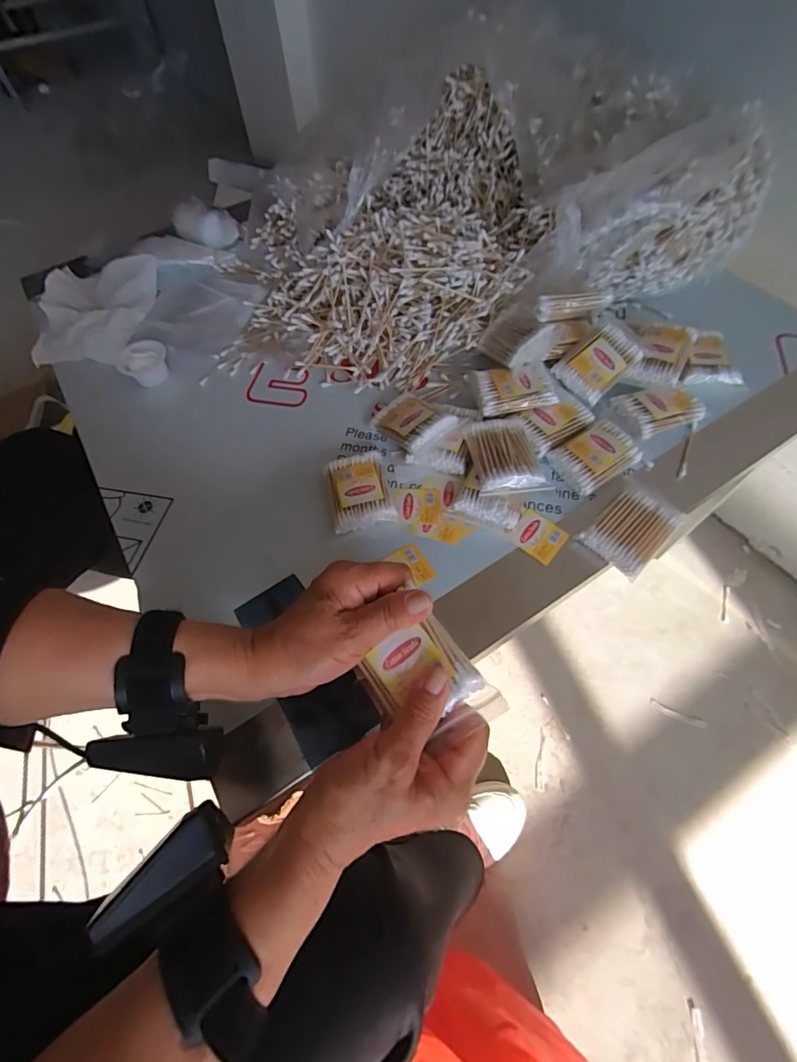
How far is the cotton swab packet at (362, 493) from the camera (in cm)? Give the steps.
Edges: (350, 456), (368, 526)
True size ~ 6.8 cm
Size in the image = sqrt((368 - 350)**2 + (526 - 456)**2) = 72 px
Focal length ~ 450 px
Depth = focal length * true size / size in the image = 450 * 6.8 / 72 = 42.5 cm
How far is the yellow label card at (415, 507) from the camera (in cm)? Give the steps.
Edges: (394, 507), (442, 507)
True size ~ 4.5 cm
Size in the image = 442 - 394 = 48 px
Depth = focal length * true size / size in the image = 450 * 4.5 / 48 = 42.2 cm
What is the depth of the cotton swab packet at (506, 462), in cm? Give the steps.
Edges: (495, 419), (514, 493)
True size ~ 7.1 cm
Size in the image = sqrt((514 - 495)**2 + (493 - 419)**2) = 76 px
Depth = focal length * true size / size in the image = 450 * 7.1 / 76 = 42.0 cm
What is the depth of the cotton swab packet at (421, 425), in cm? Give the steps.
Edges: (390, 403), (439, 440)
True size ~ 6.2 cm
Size in the image = sqrt((439 - 390)**2 + (440 - 403)**2) = 61 px
Depth = focal length * true size / size in the image = 450 * 6.2 / 61 = 45.7 cm
